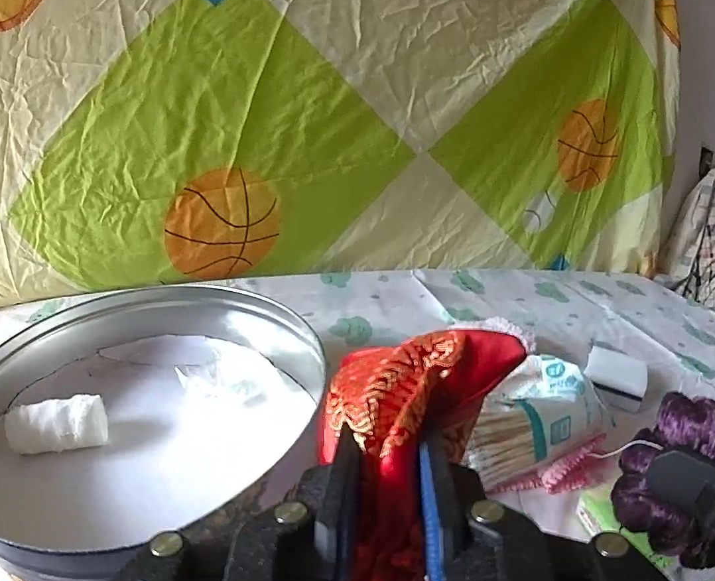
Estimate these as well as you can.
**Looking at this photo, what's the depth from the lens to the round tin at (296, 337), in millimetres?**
Close to 283 millimetres.

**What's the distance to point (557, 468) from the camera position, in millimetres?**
Estimated at 204 millimetres.

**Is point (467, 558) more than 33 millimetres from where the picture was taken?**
yes

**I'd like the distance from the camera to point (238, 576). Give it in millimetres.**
Estimated at 57 millimetres.

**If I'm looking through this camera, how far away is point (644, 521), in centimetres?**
8.5 centimetres or so.

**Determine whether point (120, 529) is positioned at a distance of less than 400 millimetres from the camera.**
yes

